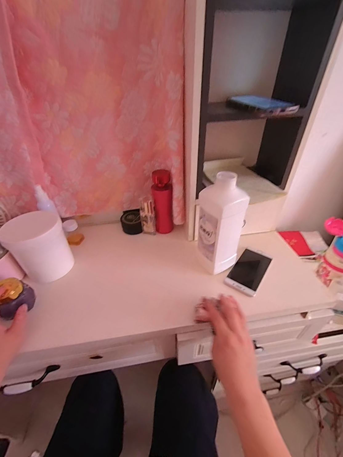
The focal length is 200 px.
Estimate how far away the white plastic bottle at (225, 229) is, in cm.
45.8
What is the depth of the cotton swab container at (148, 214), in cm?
60.2
